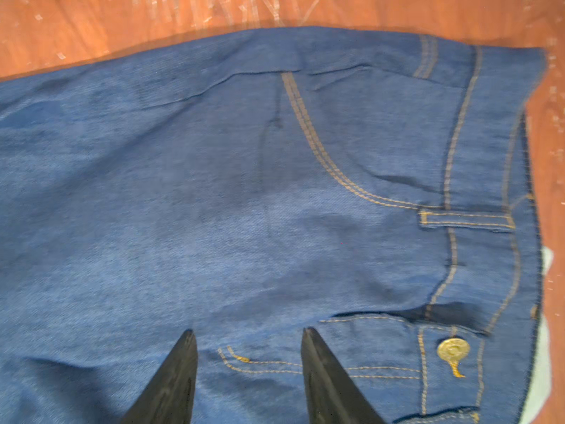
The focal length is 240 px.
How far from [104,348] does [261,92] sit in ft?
0.662

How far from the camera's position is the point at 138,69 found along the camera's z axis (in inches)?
5.83

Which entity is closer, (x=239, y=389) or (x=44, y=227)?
(x=44, y=227)

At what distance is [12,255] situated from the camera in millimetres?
142

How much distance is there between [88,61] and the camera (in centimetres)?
14.3

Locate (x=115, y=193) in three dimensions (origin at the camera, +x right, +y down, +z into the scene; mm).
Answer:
(-117, -12, 151)

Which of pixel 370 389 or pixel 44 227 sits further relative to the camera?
pixel 370 389

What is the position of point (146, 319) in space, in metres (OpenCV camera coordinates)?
(-0.095, 0.071, 0.156)

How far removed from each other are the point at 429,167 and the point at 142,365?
24.5 cm

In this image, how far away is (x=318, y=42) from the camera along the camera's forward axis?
6.53 inches

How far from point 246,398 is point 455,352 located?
0.155 metres

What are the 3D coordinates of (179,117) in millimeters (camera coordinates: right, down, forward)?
(-72, -62, 155)

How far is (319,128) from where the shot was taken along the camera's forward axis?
167 mm

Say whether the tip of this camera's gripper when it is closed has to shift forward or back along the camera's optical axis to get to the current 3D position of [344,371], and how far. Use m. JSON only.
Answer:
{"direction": "back", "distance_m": 0.021}

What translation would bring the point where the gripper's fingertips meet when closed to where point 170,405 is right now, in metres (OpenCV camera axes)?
(-0.015, -0.002, -0.035)

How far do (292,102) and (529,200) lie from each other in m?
0.174

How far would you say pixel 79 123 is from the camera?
145 millimetres

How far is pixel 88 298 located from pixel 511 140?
306mm

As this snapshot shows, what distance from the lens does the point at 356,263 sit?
16.9 cm

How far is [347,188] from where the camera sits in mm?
165

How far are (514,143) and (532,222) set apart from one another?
51mm

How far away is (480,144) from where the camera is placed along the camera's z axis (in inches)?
7.03

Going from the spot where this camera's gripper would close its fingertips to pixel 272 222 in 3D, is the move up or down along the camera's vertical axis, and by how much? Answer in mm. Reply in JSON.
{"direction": "up", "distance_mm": 42}

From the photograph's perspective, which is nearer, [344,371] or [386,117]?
[344,371]

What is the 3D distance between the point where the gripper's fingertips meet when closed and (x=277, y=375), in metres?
0.116
